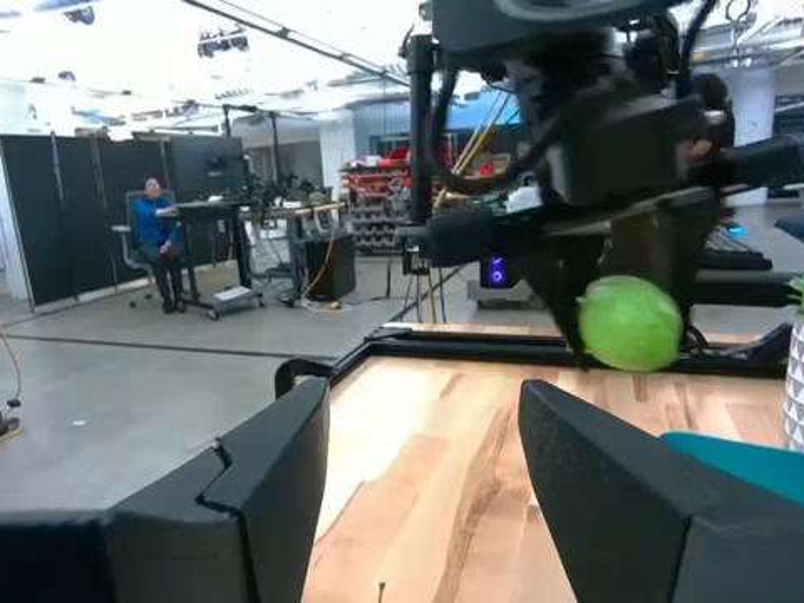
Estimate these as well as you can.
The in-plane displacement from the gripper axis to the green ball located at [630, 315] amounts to 10.6 centimetres right and 3.3 centimetres down.
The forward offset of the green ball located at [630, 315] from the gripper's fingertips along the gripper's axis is 13.5 centimetres.
